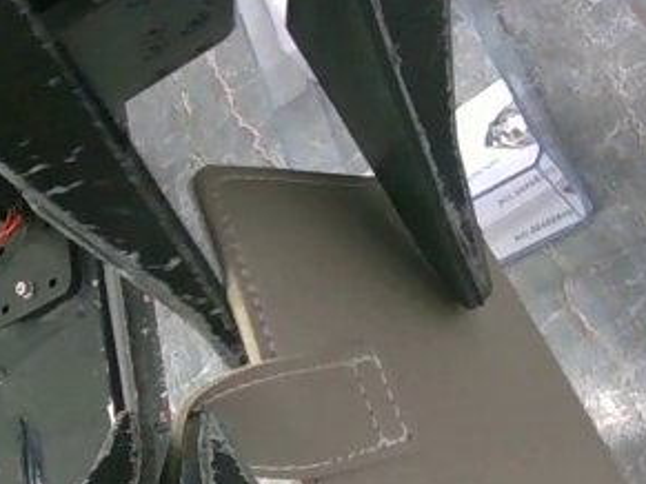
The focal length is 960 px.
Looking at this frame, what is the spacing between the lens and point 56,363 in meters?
0.523

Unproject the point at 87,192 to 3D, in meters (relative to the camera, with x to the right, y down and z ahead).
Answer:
(-0.040, -0.008, 0.158)

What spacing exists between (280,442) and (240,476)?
5.3cm

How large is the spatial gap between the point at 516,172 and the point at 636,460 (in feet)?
0.398

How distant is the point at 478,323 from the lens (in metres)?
0.207

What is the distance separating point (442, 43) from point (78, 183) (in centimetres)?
6.7

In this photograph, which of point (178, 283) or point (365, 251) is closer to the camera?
point (178, 283)

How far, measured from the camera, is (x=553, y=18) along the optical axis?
0.436 metres

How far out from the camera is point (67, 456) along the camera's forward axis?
498 millimetres

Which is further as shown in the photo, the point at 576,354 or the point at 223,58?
the point at 223,58

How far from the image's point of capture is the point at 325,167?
1.554ft

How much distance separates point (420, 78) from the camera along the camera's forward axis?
0.572 ft

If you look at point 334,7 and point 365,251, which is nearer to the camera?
point 334,7

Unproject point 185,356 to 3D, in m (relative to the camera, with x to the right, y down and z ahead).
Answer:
(-0.071, 0.059, 0.483)

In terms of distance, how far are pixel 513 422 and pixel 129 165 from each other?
0.306ft

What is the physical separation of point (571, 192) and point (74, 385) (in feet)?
0.909

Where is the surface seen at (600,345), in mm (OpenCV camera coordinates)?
(103, 40, 380)

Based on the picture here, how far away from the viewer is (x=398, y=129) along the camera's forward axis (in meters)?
0.181

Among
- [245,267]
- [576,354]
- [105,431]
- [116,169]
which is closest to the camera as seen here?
[116,169]

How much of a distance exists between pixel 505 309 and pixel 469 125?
0.719ft

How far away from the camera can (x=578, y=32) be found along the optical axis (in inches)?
16.87

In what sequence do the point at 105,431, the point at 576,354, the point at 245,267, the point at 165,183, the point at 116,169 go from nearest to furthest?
the point at 116,169, the point at 245,267, the point at 576,354, the point at 105,431, the point at 165,183

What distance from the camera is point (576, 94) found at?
1.377ft
